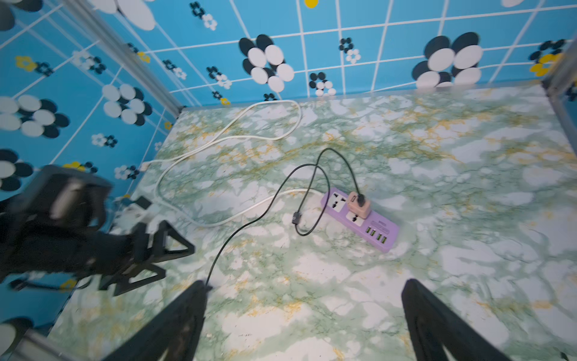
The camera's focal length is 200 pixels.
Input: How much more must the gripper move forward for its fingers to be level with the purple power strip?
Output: 23.4 centimeters.
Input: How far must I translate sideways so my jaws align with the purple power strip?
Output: 13.9 centimeters right.
